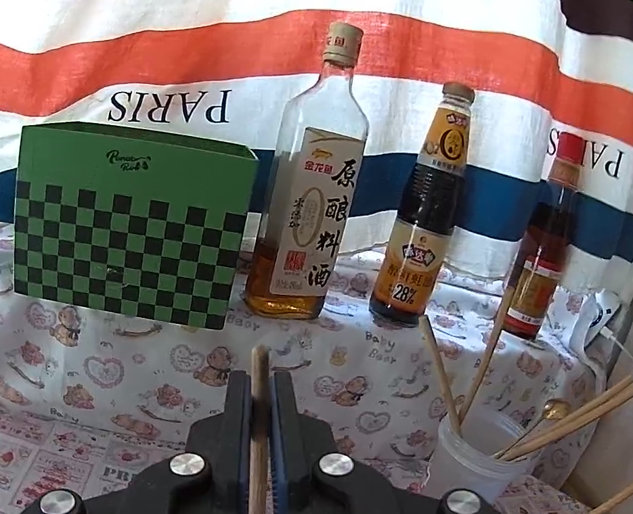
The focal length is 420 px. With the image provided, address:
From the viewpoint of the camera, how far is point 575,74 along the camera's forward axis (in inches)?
16.58

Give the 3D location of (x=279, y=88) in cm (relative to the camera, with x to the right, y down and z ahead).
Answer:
(-3.0, -15.5, 35.9)

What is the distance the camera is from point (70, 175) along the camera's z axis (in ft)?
0.811

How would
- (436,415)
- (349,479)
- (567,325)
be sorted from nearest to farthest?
(349,479) < (436,415) < (567,325)

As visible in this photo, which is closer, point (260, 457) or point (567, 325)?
point (260, 457)

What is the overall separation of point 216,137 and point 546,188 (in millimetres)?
384

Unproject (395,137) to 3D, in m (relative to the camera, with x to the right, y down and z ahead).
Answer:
(0.083, -0.121, 0.406)

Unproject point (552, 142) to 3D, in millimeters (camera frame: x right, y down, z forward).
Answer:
(303, -145, 454)

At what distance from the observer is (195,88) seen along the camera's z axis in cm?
36.7

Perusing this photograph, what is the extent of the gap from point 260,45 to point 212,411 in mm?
341

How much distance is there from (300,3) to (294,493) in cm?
38.3

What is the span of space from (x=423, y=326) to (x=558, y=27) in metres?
0.352

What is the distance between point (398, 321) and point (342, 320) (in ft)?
0.211

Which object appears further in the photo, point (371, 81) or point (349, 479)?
point (371, 81)

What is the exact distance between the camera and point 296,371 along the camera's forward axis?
36.2 centimetres

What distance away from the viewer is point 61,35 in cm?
27.9

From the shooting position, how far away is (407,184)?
1.315 ft

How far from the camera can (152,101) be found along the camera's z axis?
0.367 meters

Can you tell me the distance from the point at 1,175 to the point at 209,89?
0.216 meters

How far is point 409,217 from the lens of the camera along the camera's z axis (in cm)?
39.6

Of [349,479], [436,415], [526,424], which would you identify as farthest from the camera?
[526,424]

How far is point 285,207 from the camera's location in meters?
0.329

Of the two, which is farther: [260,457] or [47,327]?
[47,327]
